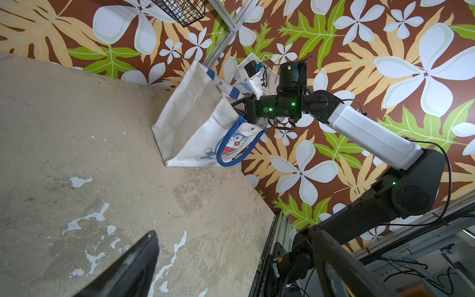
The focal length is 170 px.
(1) Distance from the end of the fingers to the canvas bag near x=195, y=123, please. Report lengths in inches.
Solution: Looks like 14.5 inches.
